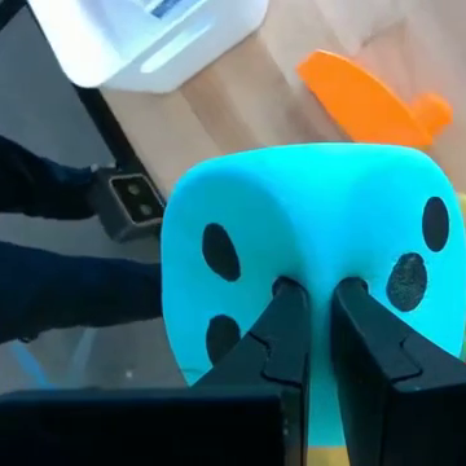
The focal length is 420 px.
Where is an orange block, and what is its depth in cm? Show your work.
Position in the image: (369, 111)
Opposite edges: (303, 80), (436, 134)
Span in pixels = sqrt((436 - 303)^2 + (134 - 80)^2) = 144 px
Actual span ≈ 9.3 cm
Distance = focal length * actual span / span in pixels = 420 * 9.3 / 144 = 27.1 cm
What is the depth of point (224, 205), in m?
0.120
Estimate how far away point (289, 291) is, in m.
0.096
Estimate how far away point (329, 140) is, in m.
0.309
